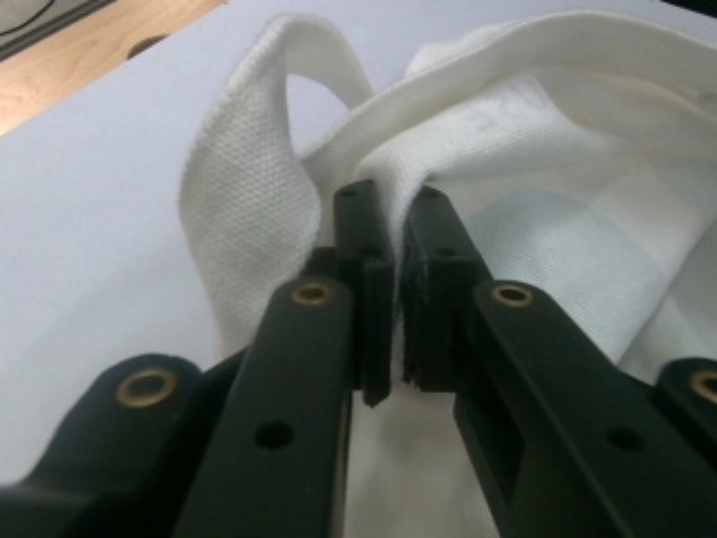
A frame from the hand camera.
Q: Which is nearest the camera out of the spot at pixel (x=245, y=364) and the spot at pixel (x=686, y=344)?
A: The spot at pixel (x=245, y=364) is nearer.
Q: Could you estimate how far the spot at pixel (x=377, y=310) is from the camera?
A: Somewhere near 88 millimetres.
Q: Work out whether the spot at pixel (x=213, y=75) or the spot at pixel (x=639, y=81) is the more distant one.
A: The spot at pixel (x=213, y=75), it's more distant.
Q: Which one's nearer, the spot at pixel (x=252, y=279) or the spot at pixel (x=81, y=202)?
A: The spot at pixel (x=252, y=279) is closer.
